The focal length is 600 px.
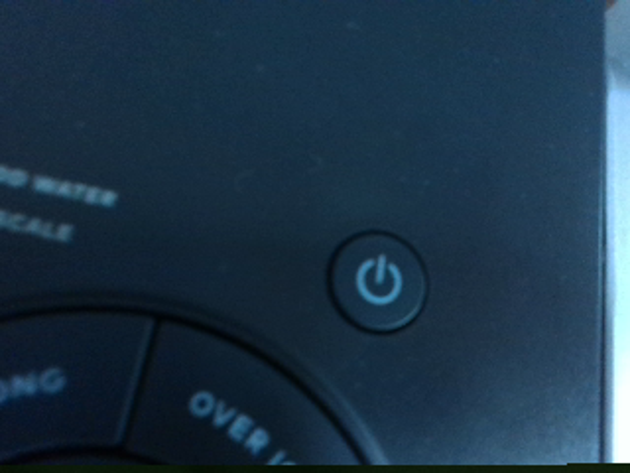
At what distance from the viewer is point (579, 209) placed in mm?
82

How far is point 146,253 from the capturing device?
6.6 centimetres

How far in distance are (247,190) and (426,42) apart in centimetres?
3.4

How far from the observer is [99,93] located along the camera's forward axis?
0.232 ft

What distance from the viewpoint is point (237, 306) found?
0.218 ft

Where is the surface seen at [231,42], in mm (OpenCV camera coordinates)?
(-12, -25, 77)

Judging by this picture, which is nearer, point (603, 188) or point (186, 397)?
point (186, 397)

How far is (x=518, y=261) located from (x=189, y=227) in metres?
0.041

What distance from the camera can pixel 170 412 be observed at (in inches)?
2.40

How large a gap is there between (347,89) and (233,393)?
0.134 ft

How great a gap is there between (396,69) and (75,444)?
59 millimetres

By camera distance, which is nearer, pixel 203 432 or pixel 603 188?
pixel 203 432

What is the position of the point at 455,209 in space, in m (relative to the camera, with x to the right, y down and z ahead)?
(0.017, -0.003, 0.077)

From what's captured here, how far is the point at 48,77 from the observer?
2.75 inches

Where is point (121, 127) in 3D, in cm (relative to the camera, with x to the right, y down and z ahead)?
(-2.4, -1.3, 7.0)

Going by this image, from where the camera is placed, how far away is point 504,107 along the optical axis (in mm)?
84

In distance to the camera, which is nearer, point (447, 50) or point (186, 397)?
point (186, 397)

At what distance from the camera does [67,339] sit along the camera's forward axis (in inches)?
2.40

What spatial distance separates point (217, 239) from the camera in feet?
0.225

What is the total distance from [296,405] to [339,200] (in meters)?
0.025

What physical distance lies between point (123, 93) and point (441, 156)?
40 millimetres
